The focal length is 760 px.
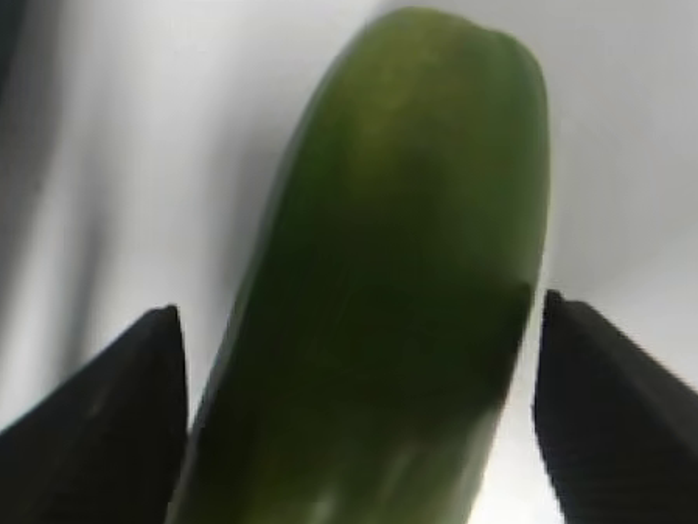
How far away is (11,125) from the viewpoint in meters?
0.154

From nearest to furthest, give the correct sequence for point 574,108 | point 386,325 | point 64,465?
1. point 64,465
2. point 386,325
3. point 574,108

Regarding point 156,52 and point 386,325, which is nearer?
point 386,325

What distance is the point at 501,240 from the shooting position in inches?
4.44

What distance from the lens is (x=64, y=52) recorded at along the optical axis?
0.149 metres

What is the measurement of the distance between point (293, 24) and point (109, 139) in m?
0.043

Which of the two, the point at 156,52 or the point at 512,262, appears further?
the point at 156,52

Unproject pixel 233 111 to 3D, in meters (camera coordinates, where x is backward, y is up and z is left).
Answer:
(-0.144, 0.029, 0.022)

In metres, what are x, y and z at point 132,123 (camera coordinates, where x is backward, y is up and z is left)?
(-0.149, 0.027, 0.042)

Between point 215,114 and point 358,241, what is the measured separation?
0.055m

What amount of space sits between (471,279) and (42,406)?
5.7 centimetres

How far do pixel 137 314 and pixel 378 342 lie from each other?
7.0cm

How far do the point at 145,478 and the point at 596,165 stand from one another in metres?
0.089

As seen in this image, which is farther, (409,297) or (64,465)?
(409,297)

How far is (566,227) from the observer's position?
5.37 inches

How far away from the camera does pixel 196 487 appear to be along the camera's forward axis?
0.360ft

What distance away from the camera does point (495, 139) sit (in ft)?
0.372

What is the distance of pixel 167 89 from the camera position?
14.6 centimetres

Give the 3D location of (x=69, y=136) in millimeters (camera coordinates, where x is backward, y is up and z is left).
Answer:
(-152, 25, 56)

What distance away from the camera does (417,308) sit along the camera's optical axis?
0.344 feet

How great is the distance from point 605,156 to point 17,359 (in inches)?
4.90

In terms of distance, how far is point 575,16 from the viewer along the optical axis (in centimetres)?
12.9

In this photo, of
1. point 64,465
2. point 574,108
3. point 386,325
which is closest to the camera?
point 64,465
